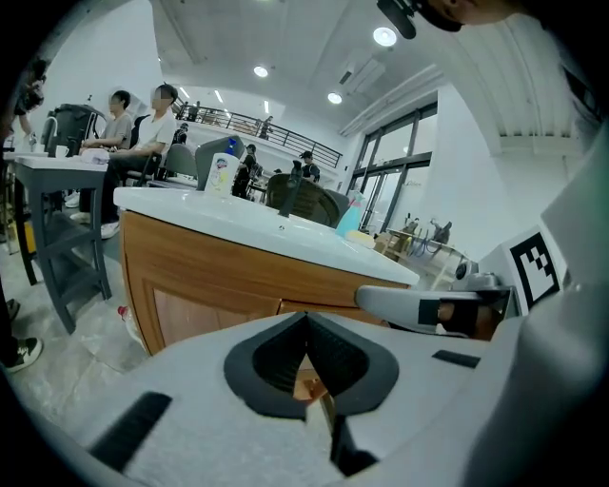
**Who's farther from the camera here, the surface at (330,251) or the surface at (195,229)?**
The more distant is the surface at (330,251).

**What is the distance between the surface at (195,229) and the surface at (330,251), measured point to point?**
My estimate is 0.189 meters.

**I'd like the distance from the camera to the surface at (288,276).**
Maybe 0.205 meters.

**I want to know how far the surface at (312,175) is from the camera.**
Looks like 2.533 meters.

